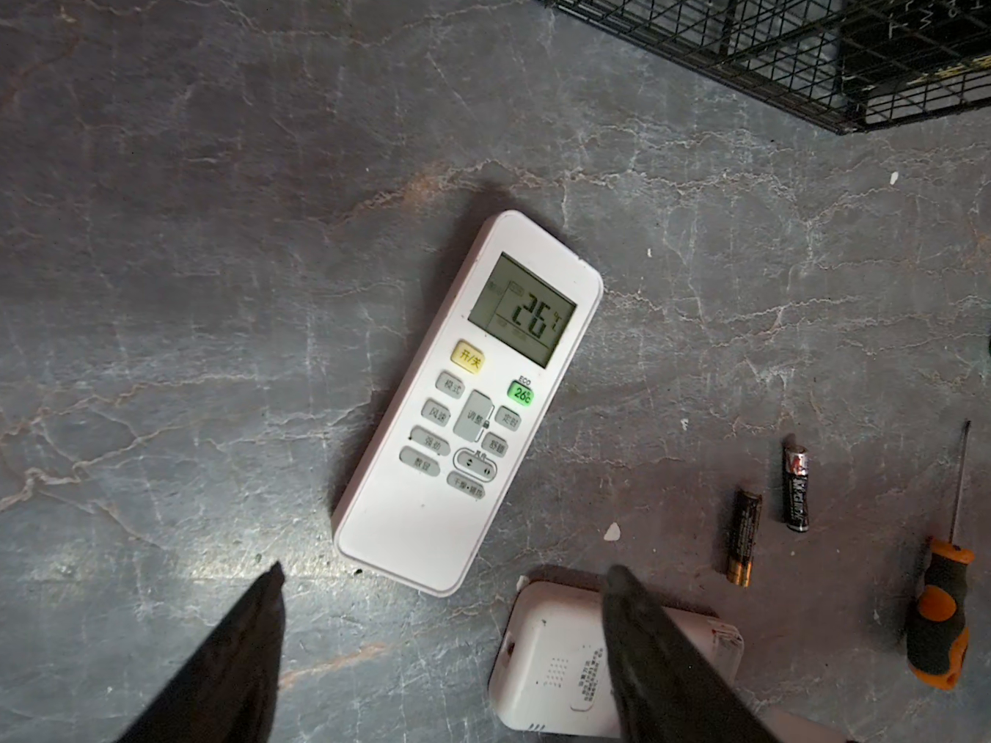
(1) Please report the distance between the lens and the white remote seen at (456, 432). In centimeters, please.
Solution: Approximately 17.8 centimeters
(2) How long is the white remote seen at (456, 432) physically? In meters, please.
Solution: Approximately 0.128 meters
